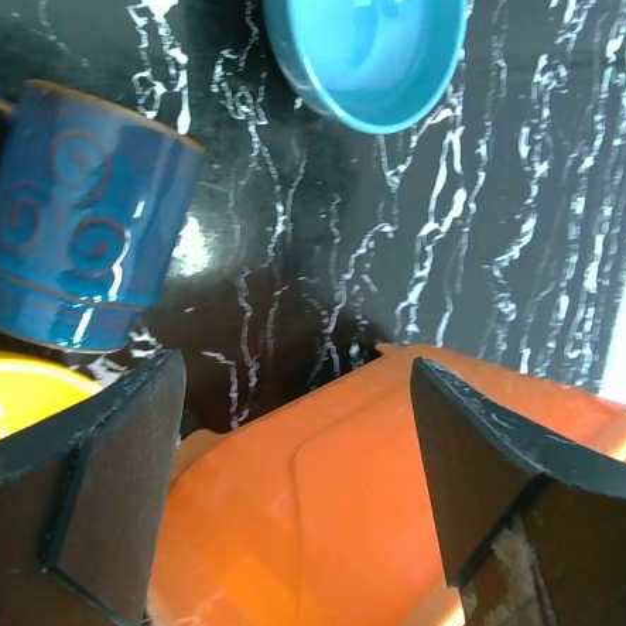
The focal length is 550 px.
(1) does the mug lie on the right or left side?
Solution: left
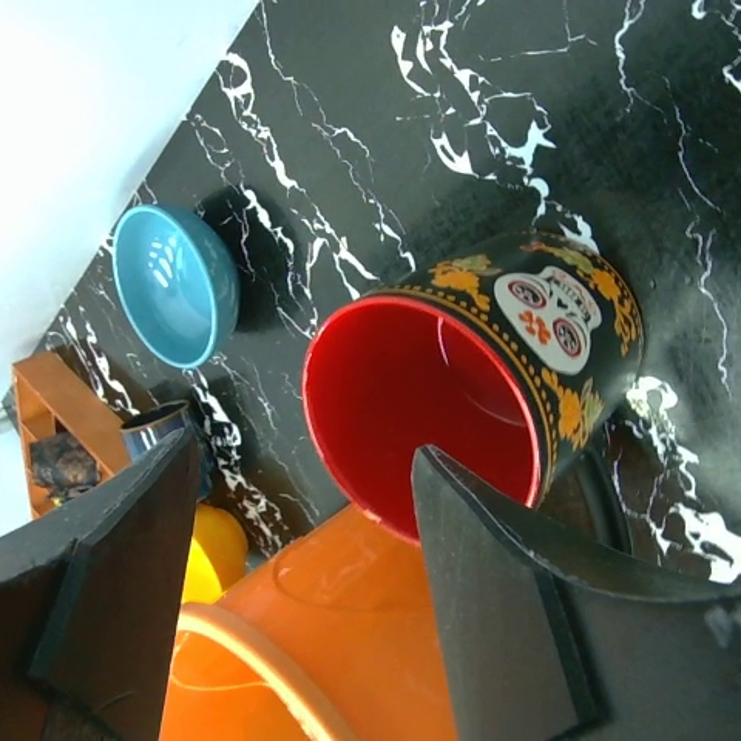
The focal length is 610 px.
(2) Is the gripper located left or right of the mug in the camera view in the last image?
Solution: left
